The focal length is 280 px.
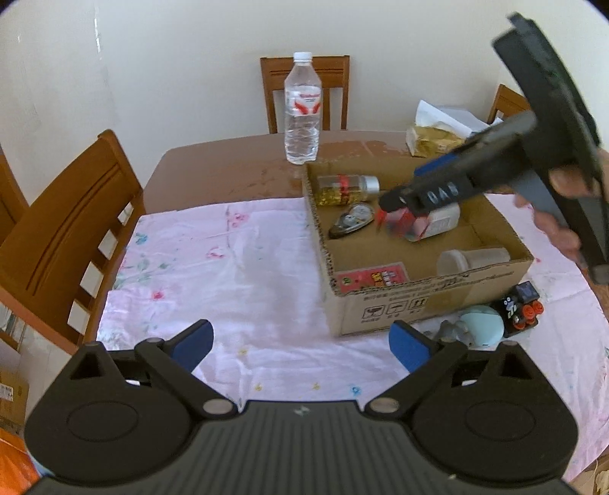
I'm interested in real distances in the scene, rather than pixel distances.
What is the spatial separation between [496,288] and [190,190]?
51.4 cm

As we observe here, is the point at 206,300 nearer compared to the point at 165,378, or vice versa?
the point at 165,378

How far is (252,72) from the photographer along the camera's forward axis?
1054 mm

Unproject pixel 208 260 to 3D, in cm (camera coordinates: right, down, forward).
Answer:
(-12.4, 0.6, 36.3)

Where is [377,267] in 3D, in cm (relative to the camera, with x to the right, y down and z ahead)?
(9.1, 1.4, 33.2)

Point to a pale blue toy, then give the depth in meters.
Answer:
(482, 326), 0.264 meters

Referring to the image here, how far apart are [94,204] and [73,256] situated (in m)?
0.11

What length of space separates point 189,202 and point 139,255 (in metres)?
0.14

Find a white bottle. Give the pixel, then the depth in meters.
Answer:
(438, 223), 0.339 meters

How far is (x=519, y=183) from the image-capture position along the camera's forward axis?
125mm

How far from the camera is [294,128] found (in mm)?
493

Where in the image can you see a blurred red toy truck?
[400, 225]

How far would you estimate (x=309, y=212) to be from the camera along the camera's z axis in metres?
0.36

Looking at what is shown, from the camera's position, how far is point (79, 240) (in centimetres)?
37.5

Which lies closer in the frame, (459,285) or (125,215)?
(459,285)

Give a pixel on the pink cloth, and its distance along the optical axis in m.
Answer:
[236, 274], 0.343 m

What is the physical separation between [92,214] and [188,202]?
0.626 ft

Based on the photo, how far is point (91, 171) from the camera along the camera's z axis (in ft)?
1.32

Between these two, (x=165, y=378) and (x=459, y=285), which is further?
(x=459, y=285)

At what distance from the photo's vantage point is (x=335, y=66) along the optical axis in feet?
3.40

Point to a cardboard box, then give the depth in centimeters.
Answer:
[430, 301], 26.4 centimeters

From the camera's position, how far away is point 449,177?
145 mm

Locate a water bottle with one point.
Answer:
(303,110)
